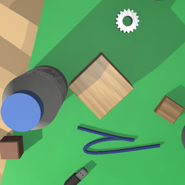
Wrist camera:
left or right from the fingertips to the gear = right
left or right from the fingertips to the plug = left
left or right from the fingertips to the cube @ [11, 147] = left
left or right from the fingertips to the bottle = left
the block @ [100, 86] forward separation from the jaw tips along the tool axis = 150 mm
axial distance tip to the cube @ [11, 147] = 174 mm
